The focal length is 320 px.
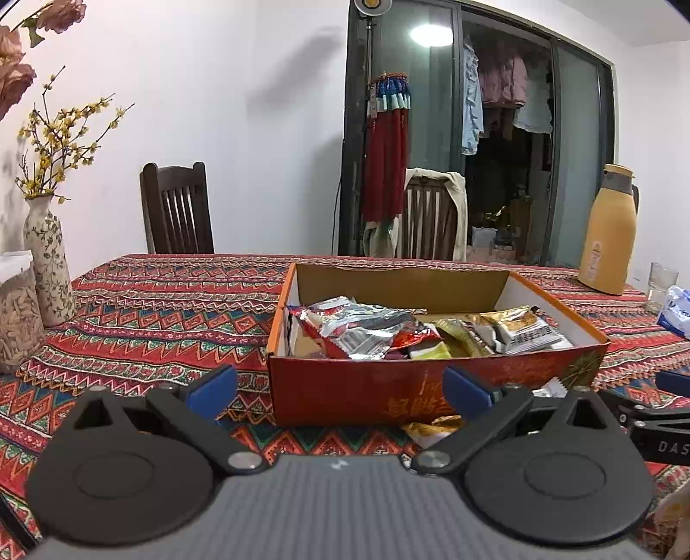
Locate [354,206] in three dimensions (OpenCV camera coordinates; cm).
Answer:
(7.8, -45.5, 178.2)

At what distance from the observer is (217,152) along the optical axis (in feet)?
4.22

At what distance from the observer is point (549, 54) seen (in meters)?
1.75

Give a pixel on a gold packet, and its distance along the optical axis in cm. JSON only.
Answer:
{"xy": [431, 428], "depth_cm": 22.1}

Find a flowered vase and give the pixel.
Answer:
(47, 262)

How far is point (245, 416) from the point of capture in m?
0.24

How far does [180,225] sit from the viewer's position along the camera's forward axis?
0.94m

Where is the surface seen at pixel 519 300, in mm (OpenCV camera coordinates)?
(253, 18, 408)

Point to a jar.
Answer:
(15, 314)

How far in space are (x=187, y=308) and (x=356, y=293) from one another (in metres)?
0.24

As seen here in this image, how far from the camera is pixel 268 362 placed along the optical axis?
0.705 feet

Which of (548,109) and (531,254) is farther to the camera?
(531,254)

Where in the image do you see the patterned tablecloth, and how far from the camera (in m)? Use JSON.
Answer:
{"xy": [164, 310], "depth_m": 0.418}

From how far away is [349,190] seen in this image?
1792 millimetres

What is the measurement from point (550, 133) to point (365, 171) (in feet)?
7.30

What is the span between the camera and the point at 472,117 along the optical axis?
87.16 inches

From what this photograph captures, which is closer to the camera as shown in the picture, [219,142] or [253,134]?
[219,142]

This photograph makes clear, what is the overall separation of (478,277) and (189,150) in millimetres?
1062

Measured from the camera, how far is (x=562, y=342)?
0.28 m

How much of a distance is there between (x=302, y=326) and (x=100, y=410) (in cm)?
20.9

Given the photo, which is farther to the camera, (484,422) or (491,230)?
(491,230)

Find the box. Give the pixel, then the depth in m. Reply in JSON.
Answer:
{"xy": [357, 387], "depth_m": 0.223}
